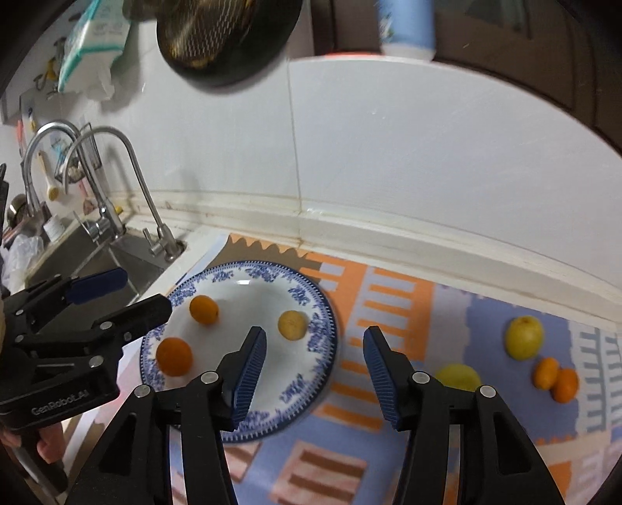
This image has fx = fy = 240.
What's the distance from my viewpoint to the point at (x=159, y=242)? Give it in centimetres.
33.8 centimetres.
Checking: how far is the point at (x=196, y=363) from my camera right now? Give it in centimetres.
21.0 centimetres.
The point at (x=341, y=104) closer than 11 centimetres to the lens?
No.
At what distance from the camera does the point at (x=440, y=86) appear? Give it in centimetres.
15.7 centimetres.
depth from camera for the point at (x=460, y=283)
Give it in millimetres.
265 millimetres.
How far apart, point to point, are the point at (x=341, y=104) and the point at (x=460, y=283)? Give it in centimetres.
25.5 centimetres.
